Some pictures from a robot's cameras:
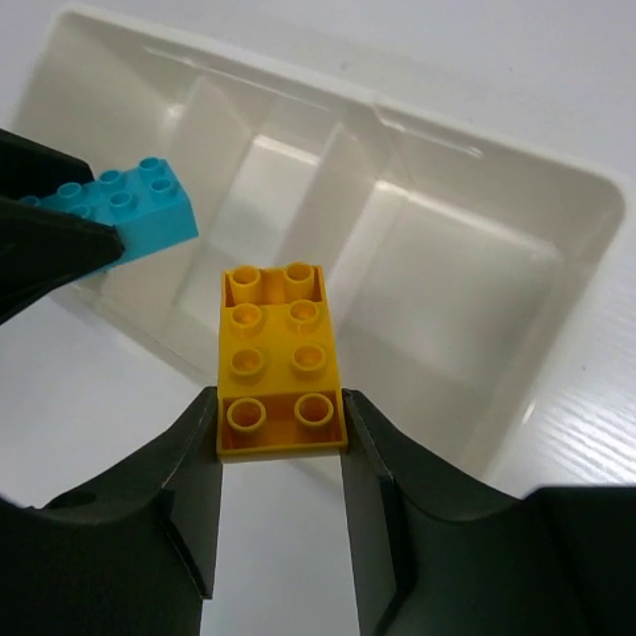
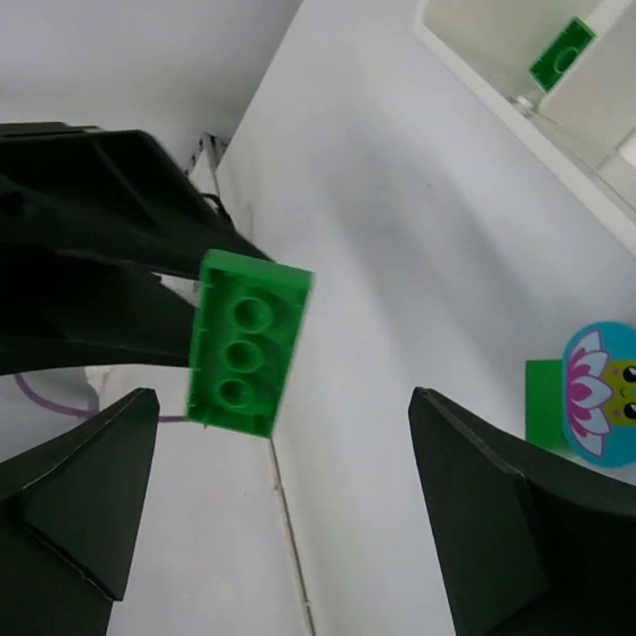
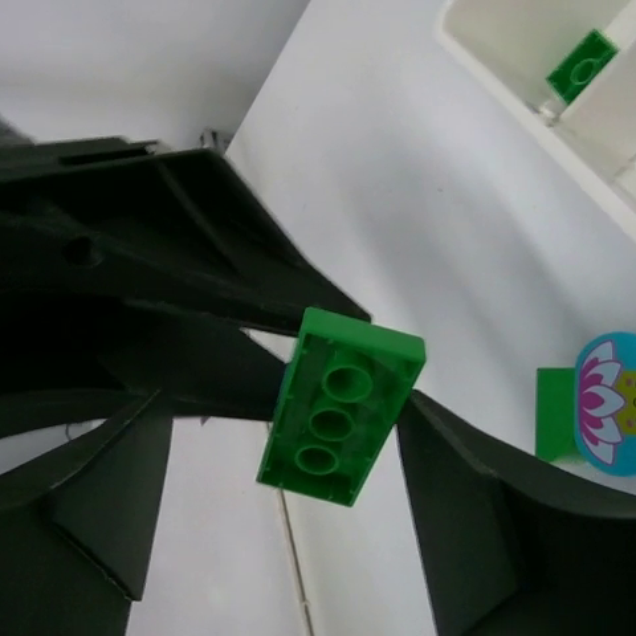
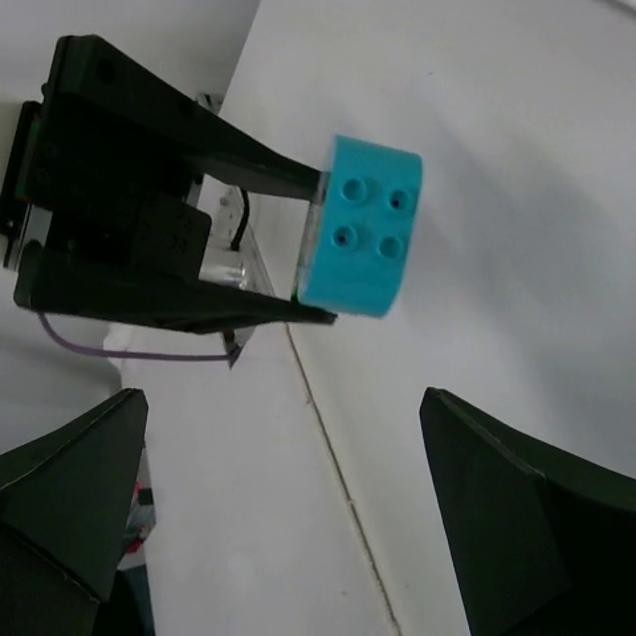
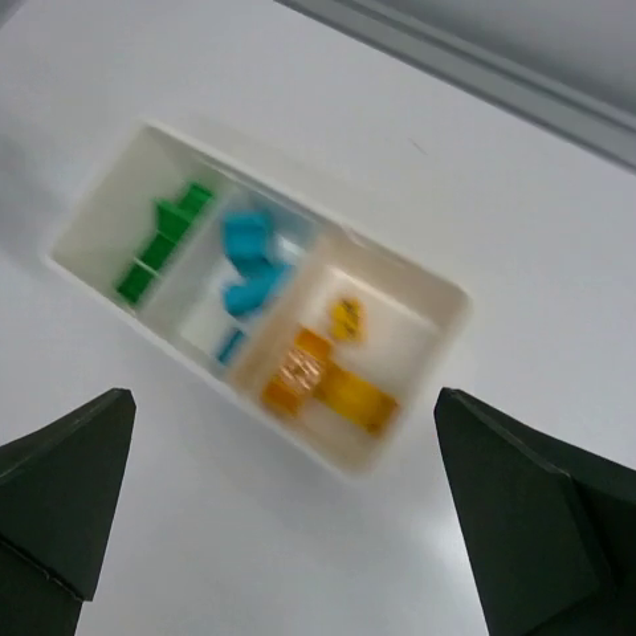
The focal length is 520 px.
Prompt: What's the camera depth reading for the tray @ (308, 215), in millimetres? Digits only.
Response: 377

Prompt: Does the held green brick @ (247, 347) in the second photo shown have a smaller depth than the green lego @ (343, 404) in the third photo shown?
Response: Nope.

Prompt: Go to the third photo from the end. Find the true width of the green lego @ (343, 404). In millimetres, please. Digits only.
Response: 32

